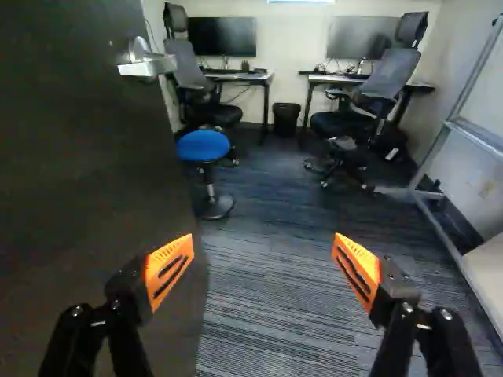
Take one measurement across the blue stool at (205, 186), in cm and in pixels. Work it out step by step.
Actual span ≈ 59.4 cm
Edges: (203, 130), (207, 219)
Span in the image = √((207 − 203)² + (219 − 130)²) = 89 px
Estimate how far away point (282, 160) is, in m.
2.120
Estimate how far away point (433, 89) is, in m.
1.824
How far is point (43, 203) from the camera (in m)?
0.212
